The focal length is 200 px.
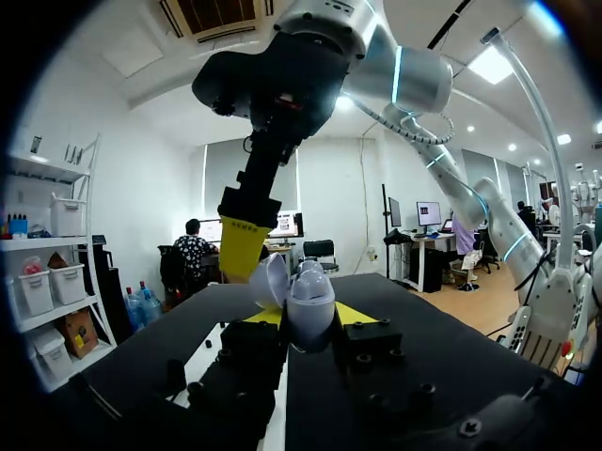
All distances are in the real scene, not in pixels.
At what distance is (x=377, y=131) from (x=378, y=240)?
181.4 cm

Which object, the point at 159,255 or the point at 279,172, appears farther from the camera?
the point at 279,172

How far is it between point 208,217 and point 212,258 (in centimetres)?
104.4

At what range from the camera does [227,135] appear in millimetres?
2715

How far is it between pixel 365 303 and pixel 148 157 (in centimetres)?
281.8

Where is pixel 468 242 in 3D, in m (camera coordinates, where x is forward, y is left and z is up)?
(1.807, -1.895, -0.163)

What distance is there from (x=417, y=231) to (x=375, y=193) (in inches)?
35.41

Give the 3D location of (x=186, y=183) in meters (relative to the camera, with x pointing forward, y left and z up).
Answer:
(2.798, 2.067, 0.765)

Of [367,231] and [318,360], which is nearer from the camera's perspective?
[318,360]

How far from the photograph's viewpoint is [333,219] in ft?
9.73

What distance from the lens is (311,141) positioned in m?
3.00

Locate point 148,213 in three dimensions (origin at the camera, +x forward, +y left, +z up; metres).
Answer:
(1.851, 2.012, 0.193)

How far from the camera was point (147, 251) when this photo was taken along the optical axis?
178.9 centimetres

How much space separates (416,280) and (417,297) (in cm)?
225.4

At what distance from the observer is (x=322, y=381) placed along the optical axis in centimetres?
20.3

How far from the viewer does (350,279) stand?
70.1 centimetres

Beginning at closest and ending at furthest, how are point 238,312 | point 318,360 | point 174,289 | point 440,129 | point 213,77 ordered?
point 213,77 < point 318,360 < point 238,312 < point 174,289 < point 440,129

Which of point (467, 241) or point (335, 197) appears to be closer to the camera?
point (467, 241)

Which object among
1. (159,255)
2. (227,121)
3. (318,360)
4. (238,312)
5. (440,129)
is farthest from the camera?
(440,129)

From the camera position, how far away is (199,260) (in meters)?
2.02

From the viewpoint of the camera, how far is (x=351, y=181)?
3.00 meters

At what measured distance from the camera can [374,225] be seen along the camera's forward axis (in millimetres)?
2987

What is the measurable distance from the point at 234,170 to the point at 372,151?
228.2cm
